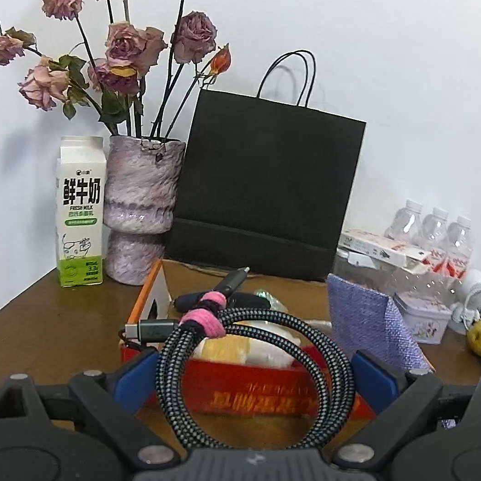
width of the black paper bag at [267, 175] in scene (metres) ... 0.254
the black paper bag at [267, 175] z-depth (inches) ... 19.5
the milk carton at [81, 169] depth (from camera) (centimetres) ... 44.3
